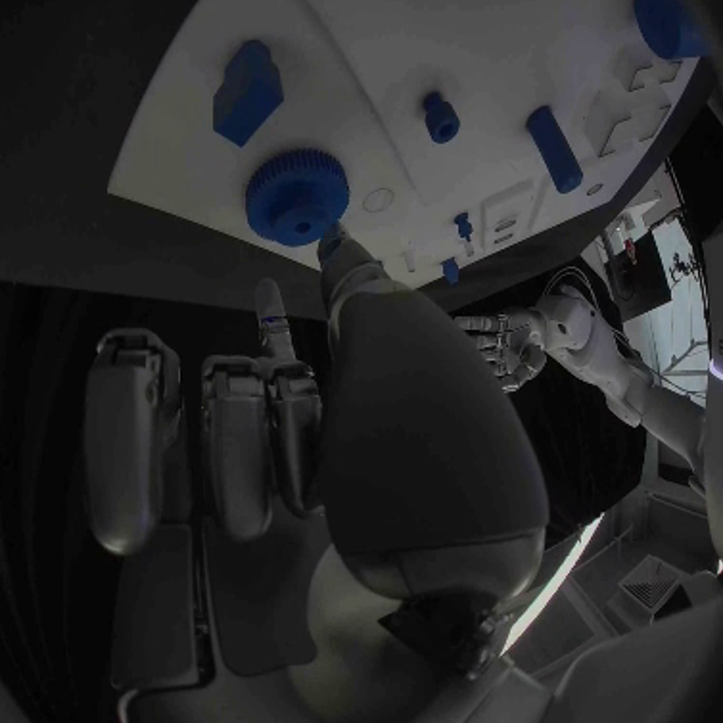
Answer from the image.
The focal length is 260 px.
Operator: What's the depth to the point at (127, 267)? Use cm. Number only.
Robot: 13.5
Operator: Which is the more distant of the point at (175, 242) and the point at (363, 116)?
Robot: point at (175, 242)
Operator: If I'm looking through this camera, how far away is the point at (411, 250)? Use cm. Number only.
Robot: 26.1
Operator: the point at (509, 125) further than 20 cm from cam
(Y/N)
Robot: N
